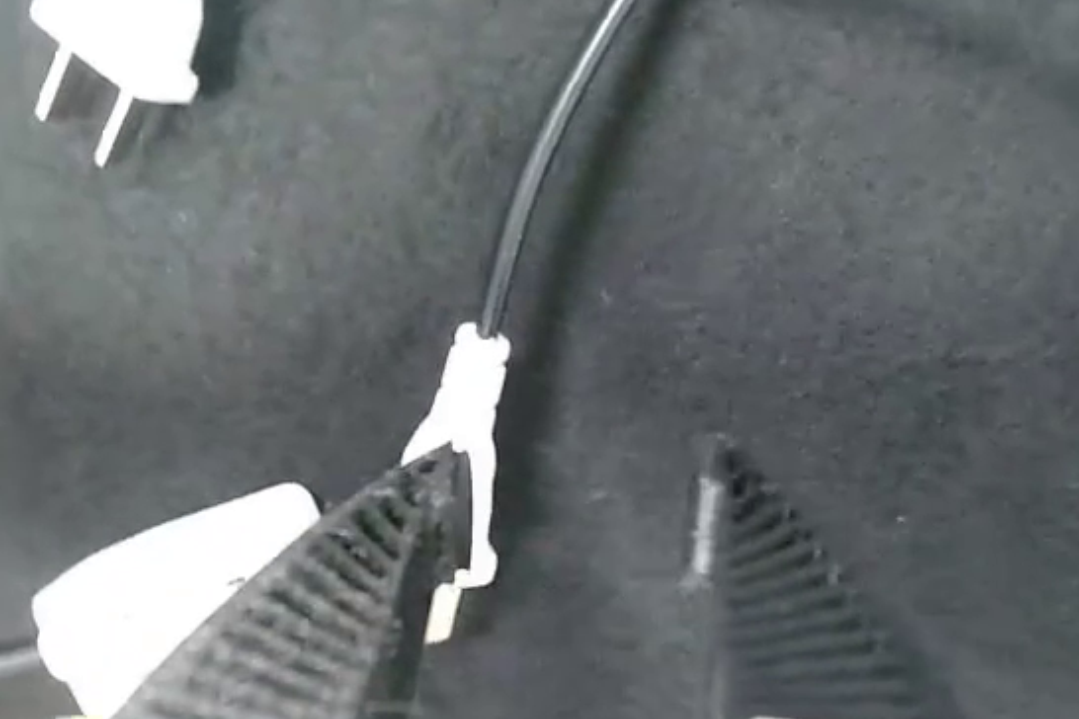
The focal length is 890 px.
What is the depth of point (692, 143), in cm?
13.5
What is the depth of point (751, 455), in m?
0.144
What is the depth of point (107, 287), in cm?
15.7
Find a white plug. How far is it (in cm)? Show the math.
Pixel: (121, 12)
Edges: (31, 18), (199, 33)
Size in pixels = √((199 - 31)² + (33 - 18)²) = 169 px
Actual size ≈ 2.6 cm
Depth = focal length × actual size / size in pixels = 890 × 2.6 / 169 = 13.7 cm
